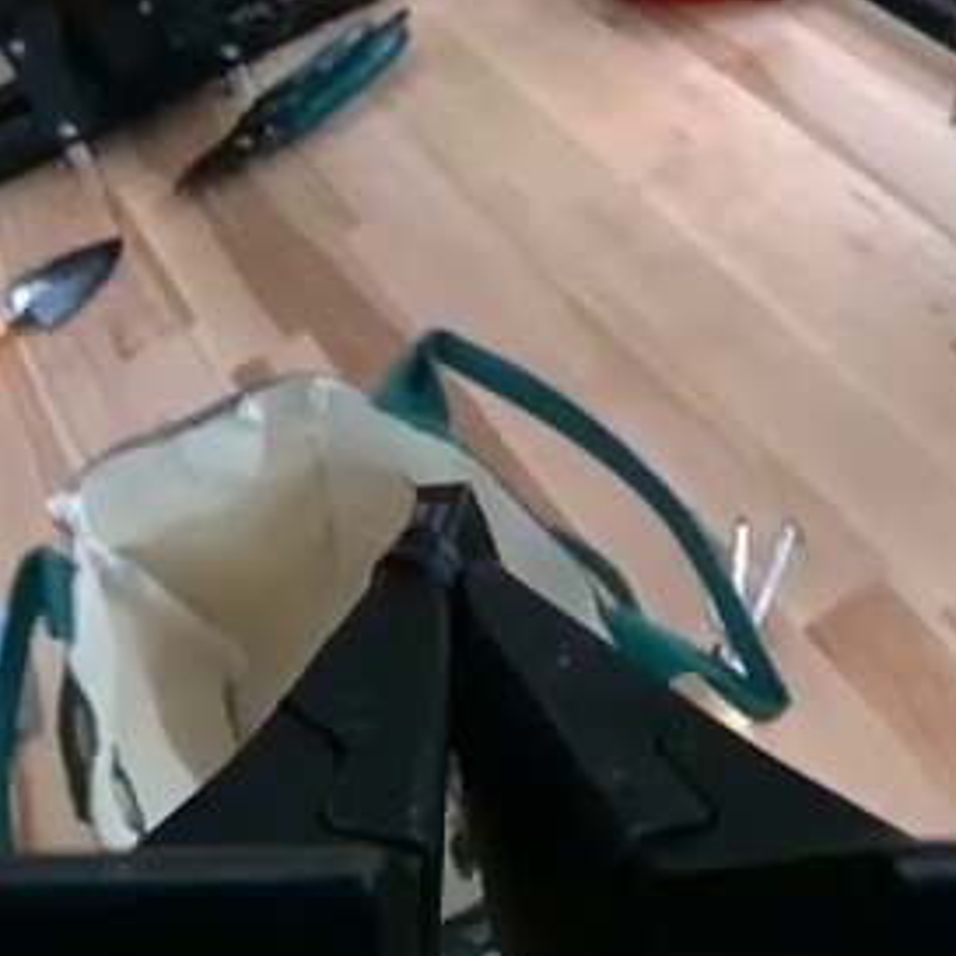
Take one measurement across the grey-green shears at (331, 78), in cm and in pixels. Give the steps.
True span ~ 16.6 cm
Opposite edges: (189, 188), (409, 19)
Span in the image = sqrt((409 - 189)**2 + (188 - 19)**2) = 277 px
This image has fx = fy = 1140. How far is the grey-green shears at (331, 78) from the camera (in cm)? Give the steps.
Distance from the camera = focal length * true span / span in the image = 1140 * 16.6 / 277 = 68.3 cm
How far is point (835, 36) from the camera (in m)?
0.615
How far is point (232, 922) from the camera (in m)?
0.034
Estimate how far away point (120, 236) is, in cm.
63.9
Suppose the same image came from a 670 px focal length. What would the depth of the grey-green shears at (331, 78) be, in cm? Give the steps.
Distance from the camera = focal length * true span / span in the image = 670 * 16.6 / 277 = 40.2 cm
